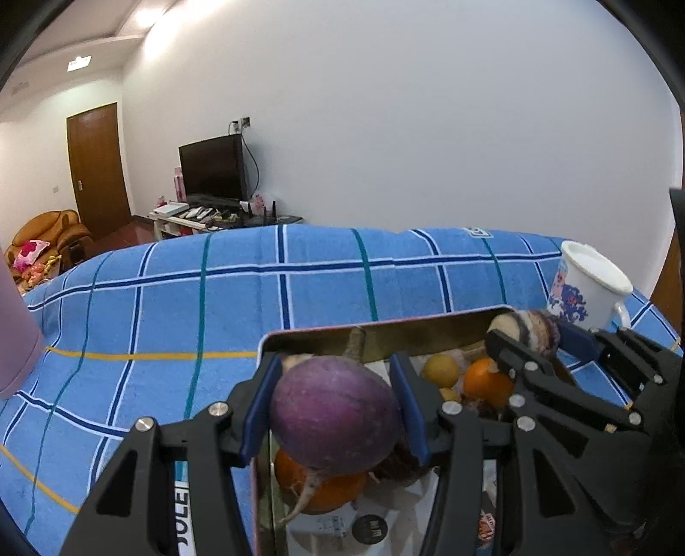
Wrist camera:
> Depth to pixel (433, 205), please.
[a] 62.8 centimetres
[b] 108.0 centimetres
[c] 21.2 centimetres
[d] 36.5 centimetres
b
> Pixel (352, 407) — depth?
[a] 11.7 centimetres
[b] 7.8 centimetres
b
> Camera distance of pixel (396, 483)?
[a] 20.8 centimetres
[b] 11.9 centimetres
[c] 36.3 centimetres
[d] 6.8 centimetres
b
